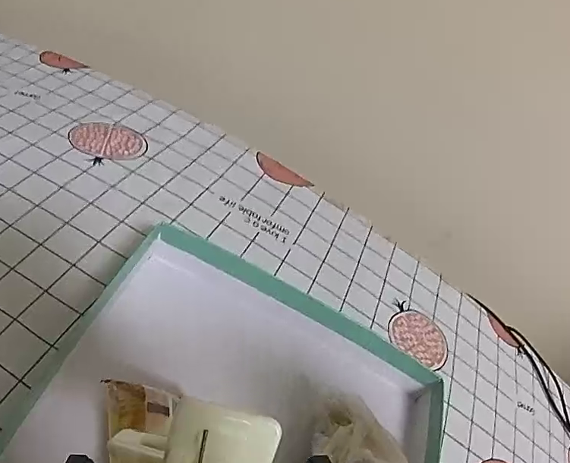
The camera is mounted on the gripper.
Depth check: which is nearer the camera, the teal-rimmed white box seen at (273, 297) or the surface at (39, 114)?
the teal-rimmed white box seen at (273, 297)

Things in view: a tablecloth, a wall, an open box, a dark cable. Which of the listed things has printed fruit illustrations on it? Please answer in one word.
Tablecloth

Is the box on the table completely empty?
No, the box contains several items.

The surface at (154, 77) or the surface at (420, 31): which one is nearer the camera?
the surface at (420, 31)

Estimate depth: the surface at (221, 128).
0.486m

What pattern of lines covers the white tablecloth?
A black grid

